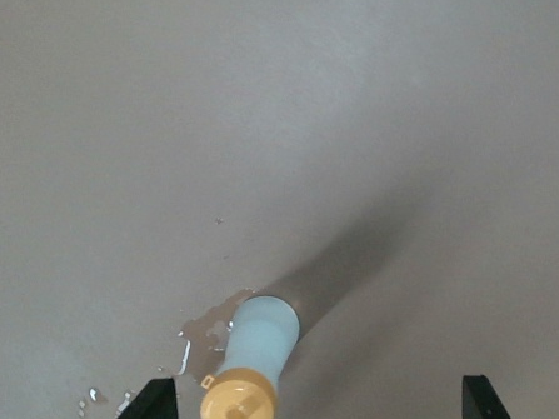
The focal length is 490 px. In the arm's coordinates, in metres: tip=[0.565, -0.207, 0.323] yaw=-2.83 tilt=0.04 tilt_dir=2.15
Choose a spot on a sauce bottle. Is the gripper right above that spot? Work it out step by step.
Sauce bottle: at (250, 362)
Going straight down, the gripper lands at: (335, 215)
Gap right in the image: about -0.068 m
Gap up in the image: about -0.097 m
Image right, in the arm's axes = (cos(yaw), sin(yaw)) = (cos(-2.83), sin(-2.83)) = (-0.952, -0.307)
Image up, in the arm's axes = (-sin(yaw), cos(yaw)) = (0.307, -0.952)
Move = gap right * image right + gap up * image up = -0.068 * (-0.952, -0.307) + (-0.097) * (0.307, -0.952) = (0.035, 0.113) m
Goal = tip + move = (0.565, -0.207) + (0.035, 0.113) = (0.600, -0.094) m
Length of the move = sqrt(0.035^2 + 0.113^2) = 0.118 m
Lined up (within 0.02 m)? 0.118 >= 0.02, so no
